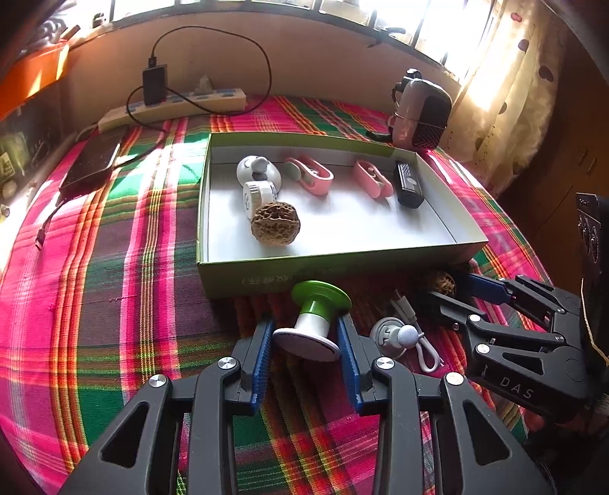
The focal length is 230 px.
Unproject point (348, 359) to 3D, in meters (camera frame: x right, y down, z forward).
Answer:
(0.017, 0.040, 0.085)

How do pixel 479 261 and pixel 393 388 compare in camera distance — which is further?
pixel 479 261

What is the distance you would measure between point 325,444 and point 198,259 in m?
0.112

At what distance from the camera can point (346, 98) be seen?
0.466 meters

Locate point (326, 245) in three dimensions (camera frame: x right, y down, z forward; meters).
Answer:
(0.016, -0.010, 0.171)

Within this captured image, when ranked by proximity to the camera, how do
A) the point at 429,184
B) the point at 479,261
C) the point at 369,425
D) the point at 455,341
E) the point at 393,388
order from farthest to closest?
the point at 429,184
the point at 479,261
the point at 455,341
the point at 369,425
the point at 393,388

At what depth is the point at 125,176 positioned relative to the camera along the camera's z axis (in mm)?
177

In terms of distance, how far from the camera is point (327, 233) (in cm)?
17.8

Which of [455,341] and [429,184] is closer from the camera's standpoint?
[455,341]

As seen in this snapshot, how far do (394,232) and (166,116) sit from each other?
1.181 feet

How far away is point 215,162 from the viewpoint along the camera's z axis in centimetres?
20.0

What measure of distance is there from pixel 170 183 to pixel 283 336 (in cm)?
17.2

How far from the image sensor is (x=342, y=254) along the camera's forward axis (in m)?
0.121

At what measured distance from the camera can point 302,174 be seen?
200 mm

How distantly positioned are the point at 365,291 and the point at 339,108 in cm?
44.2

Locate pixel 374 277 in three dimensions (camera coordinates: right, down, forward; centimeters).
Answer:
(5.0, 1.4, 16.1)

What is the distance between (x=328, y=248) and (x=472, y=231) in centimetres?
15.4

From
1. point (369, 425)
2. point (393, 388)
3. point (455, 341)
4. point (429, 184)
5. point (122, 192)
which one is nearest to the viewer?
point (393, 388)

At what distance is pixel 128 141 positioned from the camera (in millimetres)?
224

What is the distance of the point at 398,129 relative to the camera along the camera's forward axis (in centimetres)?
31.2

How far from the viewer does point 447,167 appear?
0.366 m

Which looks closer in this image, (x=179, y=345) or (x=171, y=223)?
(x=179, y=345)

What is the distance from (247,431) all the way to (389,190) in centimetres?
22.8
